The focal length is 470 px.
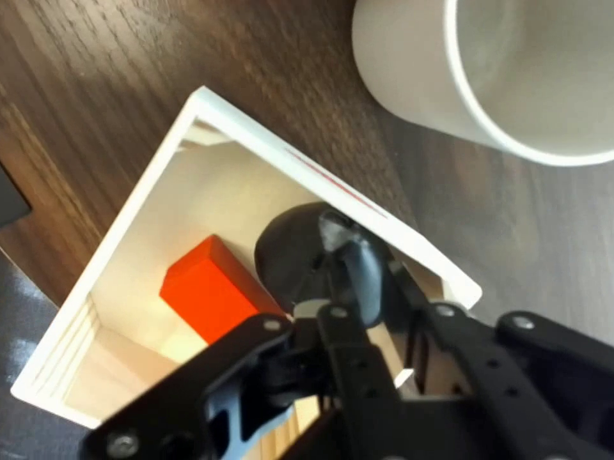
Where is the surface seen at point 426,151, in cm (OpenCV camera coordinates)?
(5.7, -3.8, 22.7)

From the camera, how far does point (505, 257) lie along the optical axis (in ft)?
0.843

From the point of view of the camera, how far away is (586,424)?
0.348ft

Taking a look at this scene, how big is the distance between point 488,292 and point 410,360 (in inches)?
5.46

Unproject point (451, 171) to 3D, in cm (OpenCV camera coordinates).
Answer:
(7.0, -2.9, 23.3)

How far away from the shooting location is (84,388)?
18.9 centimetres

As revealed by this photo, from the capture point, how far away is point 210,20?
19.1 cm

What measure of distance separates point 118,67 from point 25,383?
0.426 feet

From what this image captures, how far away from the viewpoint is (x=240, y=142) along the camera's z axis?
0.498 ft

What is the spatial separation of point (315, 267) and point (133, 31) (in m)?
0.121

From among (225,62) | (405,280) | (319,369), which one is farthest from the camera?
(225,62)

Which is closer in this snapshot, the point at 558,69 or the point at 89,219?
the point at 558,69

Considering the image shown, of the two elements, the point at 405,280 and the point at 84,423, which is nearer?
the point at 405,280

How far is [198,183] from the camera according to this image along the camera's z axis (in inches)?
8.36

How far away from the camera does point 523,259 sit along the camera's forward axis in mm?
259

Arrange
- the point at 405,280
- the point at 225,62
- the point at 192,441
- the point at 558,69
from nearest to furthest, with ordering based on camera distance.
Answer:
the point at 192,441, the point at 405,280, the point at 558,69, the point at 225,62

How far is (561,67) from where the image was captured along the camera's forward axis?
0.173m

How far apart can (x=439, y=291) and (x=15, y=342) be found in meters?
0.906

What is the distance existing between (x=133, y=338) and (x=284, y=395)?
141 mm

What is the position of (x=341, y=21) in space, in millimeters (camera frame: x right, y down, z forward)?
(14, -88, 199)

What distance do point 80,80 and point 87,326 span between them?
110 millimetres

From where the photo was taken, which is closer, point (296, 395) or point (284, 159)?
point (296, 395)

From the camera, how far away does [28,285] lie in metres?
0.817
